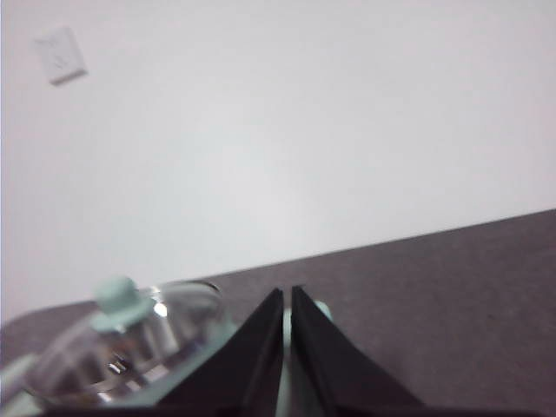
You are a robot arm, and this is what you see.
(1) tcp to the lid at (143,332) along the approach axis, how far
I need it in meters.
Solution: 0.158 m
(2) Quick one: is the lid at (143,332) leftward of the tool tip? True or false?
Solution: true
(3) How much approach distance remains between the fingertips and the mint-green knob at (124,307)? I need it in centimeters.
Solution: 16.0 cm
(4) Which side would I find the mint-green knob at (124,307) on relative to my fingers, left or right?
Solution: left
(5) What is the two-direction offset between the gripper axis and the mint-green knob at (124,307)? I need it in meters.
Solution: left by 0.128 m / down by 0.116 m
